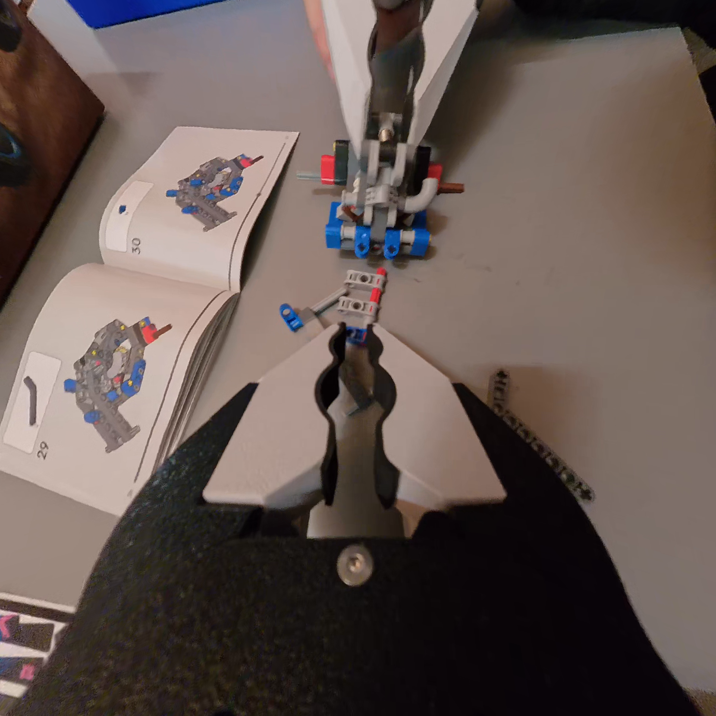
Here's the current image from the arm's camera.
Say the depth of the spot at pixel column 560, row 256. Answer: 0.169 m.
How far into the scene is the spot at pixel column 640, row 540, counting from the camera? Answer: That's 0.128 m.
Which one's nearer, the spot at pixel column 693, row 559 or the spot at pixel column 509, row 245? Answer: It's the spot at pixel column 693, row 559.
Range to the spot at pixel column 27, row 65? Answer: I'd estimate 0.199 m.
Give an estimate of the distance between the spot at pixel column 640, row 540 and the spot at pixel column 693, row 559. Answer: approx 0.019 m
